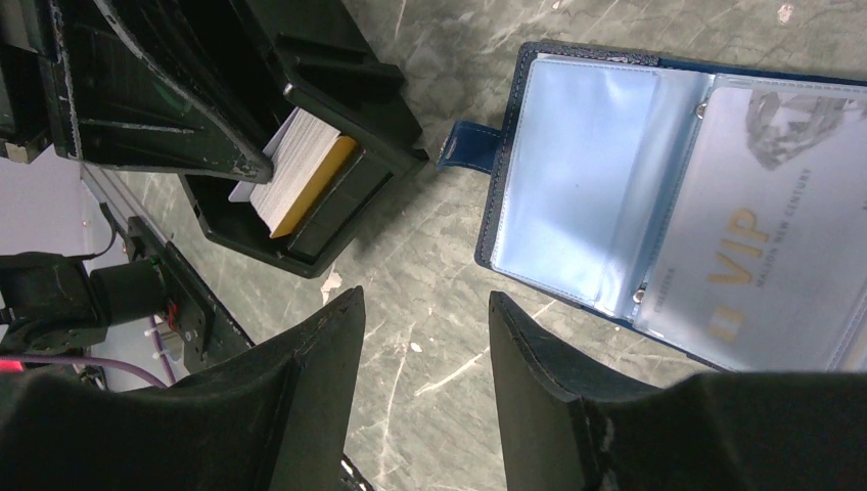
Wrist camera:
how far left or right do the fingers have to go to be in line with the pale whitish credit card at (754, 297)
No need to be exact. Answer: 11 cm right.
